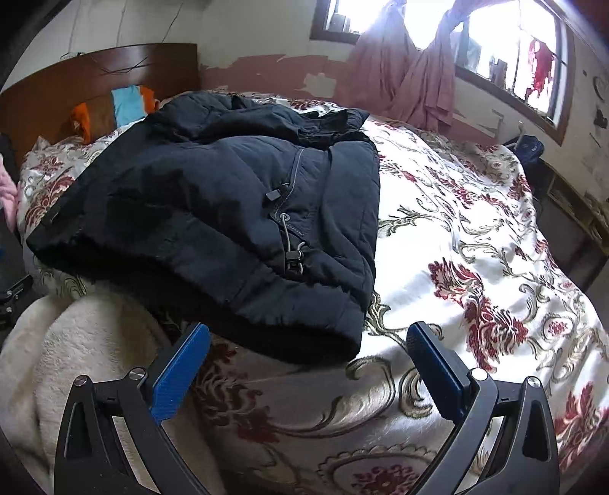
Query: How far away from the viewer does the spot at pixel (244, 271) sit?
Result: approximately 137 millimetres
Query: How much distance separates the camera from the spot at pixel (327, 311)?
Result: approximately 131 millimetres
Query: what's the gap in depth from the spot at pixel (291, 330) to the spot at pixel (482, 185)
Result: approximately 568 millimetres
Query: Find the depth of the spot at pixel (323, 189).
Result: approximately 219 millimetres
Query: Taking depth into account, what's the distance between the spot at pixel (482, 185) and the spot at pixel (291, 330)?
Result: approximately 946 millimetres
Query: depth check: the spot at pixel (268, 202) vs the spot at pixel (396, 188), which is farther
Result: the spot at pixel (396, 188)
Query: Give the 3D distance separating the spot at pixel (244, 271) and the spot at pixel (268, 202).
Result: approximately 61 millimetres
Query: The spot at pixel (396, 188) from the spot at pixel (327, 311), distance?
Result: approximately 219 millimetres
